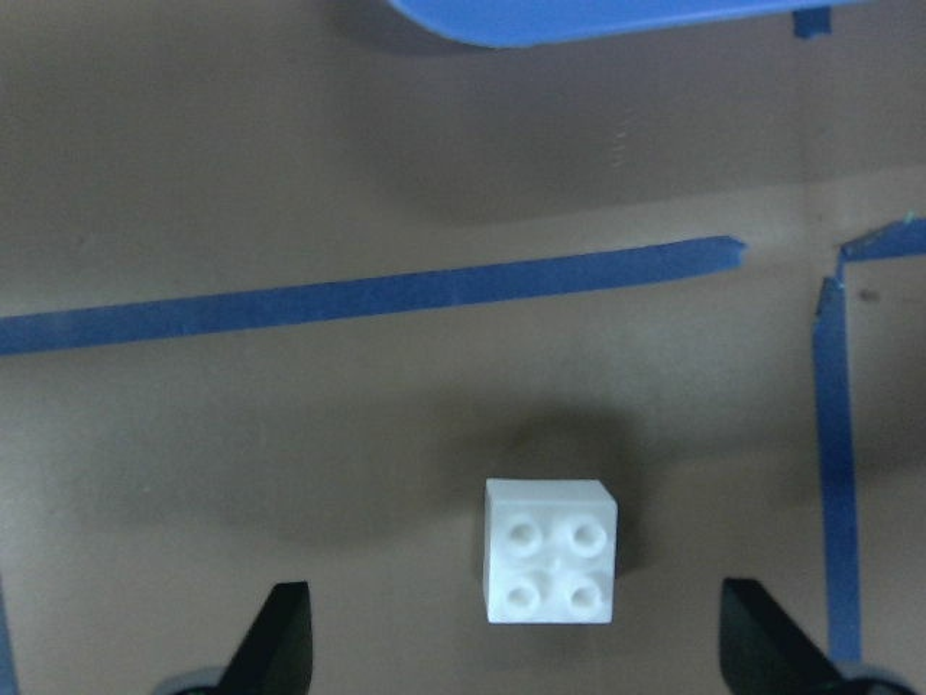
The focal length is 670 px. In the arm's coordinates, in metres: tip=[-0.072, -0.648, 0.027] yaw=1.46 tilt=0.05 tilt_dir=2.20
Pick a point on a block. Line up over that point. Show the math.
Block: at (551, 529)
Spot straight below the gripper: (513, 571)
Error right in the picture ~ 0.010 m
Error up in the picture ~ 0.010 m
Picture right, in the arm's axes = (cos(yaw), sin(yaw)) = (cos(1.46), sin(1.46)) = (0.111, 0.994)
Picture up, in the arm's axes = (-sin(yaw), cos(yaw)) = (-0.994, 0.111)
Move = error right * picture right + error up * picture up = 0.010 * (0.111, 0.994) + 0.010 * (-0.994, 0.111) = (-0.009, 0.011) m
New position = tip + move = (-0.072, -0.648) + (-0.009, 0.011) = (-0.081, -0.637) m
Length of the move = sqrt((-0.009)**2 + 0.011**2) = 0.014 m
Lined up before the move (within 0.02 m)? 0.014 < 0.02, so yes
